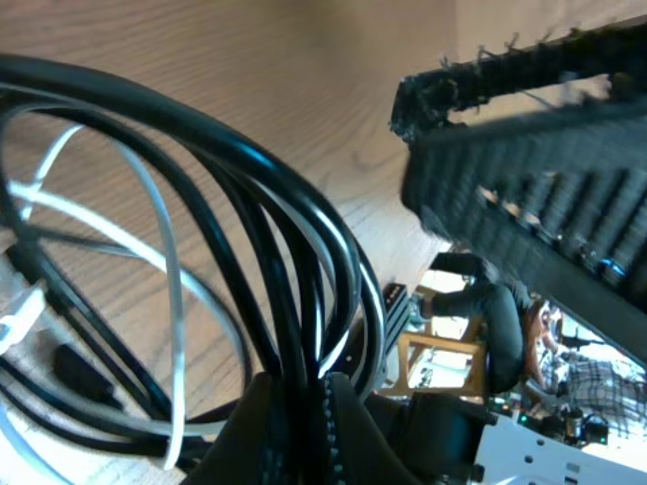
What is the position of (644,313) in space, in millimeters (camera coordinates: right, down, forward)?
(59, 13, 83)

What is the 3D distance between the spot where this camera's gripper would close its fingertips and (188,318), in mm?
228

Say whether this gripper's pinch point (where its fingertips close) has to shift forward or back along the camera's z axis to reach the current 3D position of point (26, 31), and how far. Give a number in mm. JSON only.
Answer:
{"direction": "forward", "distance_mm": 104}

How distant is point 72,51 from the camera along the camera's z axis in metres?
0.218

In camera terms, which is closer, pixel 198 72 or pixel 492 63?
pixel 492 63

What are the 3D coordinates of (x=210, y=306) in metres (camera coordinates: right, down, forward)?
(-0.080, 0.045, 0.305)

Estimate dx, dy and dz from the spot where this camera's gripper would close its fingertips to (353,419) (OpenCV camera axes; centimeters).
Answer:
(1.1, -0.5, -2.5)

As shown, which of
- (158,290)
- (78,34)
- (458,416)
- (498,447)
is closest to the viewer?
(78,34)

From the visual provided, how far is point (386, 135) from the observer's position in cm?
54.3

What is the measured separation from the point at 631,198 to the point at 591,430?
1832 millimetres

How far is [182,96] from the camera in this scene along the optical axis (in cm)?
28.0

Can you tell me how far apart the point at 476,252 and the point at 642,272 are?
29 millimetres

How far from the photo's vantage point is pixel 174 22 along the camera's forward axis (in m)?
0.268

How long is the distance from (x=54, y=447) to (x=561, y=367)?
6.347 ft

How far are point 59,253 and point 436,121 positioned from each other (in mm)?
205

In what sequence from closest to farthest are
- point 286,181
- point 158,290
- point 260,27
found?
1. point 286,181
2. point 158,290
3. point 260,27

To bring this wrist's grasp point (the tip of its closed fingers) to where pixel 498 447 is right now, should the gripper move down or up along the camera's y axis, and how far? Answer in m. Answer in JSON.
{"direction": "down", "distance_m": 0.131}

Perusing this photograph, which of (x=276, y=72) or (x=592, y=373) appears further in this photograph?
(x=592, y=373)

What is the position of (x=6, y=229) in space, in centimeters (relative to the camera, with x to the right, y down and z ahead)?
(-15.7, -0.6, 20.7)

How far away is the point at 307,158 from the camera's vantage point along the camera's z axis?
1.334 feet

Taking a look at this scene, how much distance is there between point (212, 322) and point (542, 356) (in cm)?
177.6

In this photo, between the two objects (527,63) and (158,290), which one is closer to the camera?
(527,63)

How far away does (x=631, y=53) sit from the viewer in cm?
10.5

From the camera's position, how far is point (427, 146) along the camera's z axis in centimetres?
8.2

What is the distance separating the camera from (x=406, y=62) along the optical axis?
57.1 centimetres

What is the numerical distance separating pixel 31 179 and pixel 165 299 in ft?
0.360

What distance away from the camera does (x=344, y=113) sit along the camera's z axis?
453mm
